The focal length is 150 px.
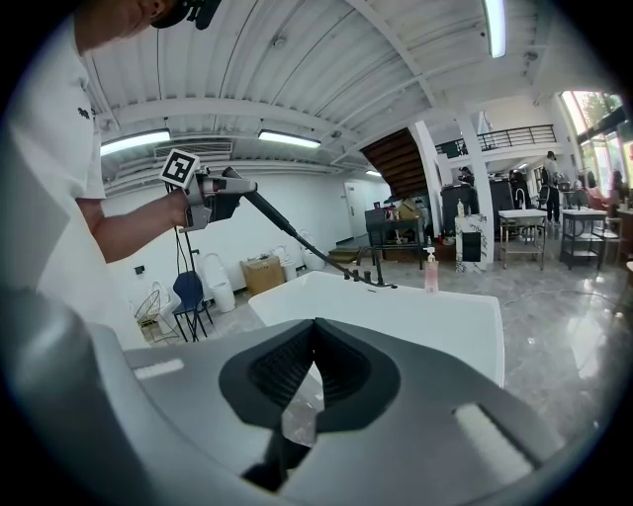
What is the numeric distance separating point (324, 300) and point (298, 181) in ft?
11.104

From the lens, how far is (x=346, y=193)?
482.3 cm

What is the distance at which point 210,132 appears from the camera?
168.9cm

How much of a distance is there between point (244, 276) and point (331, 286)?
221.2 cm

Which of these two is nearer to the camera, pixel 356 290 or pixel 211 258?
pixel 356 290

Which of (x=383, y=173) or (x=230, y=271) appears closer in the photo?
(x=230, y=271)

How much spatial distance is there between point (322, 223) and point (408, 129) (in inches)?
124.85

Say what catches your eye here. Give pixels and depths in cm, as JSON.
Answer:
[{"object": "bathtub", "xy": [415, 316], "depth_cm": 71.6}]

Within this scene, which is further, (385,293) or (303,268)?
(303,268)

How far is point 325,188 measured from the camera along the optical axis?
4306 mm

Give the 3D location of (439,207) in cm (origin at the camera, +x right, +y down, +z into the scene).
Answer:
(250.1, -82.6, 246.9)

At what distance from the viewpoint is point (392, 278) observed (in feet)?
7.234

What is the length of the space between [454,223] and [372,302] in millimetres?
2521

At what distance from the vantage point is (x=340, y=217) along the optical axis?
462.6 centimetres

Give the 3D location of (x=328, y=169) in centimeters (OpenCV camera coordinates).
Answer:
(35.0, -213.7, 379.7)

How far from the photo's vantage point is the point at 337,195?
15.029 ft

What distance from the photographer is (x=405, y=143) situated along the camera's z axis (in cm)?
273.7

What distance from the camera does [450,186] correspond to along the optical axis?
1988 mm
